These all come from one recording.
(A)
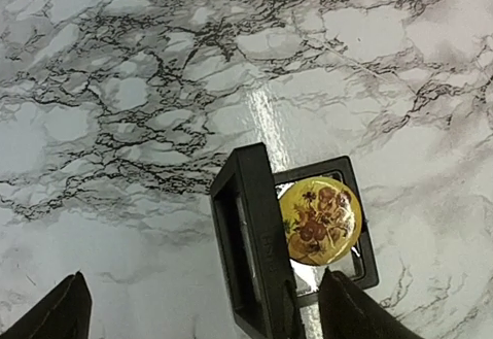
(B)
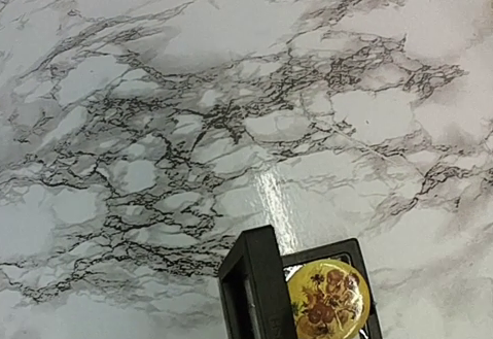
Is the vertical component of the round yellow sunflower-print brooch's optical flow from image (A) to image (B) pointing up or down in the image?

Down.

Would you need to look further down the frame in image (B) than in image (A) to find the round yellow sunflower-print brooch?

Yes.

